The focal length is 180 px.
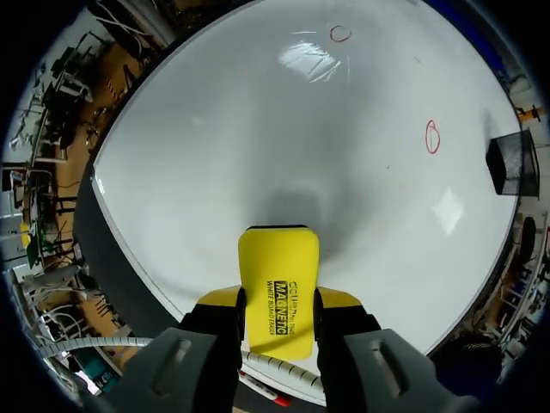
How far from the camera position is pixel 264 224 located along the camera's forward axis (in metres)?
0.149

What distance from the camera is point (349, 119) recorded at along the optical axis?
0.136 m

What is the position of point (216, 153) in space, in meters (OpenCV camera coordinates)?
(-0.055, -0.050, 0.148)

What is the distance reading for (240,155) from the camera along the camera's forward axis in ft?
0.480

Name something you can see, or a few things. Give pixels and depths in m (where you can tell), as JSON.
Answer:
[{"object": "holder", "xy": [507, 163]}, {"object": "eraser", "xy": [278, 268], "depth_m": 0.097}]

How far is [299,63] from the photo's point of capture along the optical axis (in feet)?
0.443

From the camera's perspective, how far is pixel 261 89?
140 millimetres

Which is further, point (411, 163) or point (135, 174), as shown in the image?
point (135, 174)

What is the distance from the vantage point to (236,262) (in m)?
0.153

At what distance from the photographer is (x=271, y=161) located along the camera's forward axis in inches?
5.69

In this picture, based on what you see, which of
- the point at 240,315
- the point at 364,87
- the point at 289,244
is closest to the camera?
the point at 240,315

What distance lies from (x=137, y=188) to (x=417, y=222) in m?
0.297

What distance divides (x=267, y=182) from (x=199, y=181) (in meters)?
0.062

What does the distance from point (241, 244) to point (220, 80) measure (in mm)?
162

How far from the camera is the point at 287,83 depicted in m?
0.138

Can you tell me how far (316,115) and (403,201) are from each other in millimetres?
109

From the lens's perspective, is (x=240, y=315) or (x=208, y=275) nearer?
(x=240, y=315)

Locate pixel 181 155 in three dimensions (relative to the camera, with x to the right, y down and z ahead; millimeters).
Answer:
(-94, -53, 151)
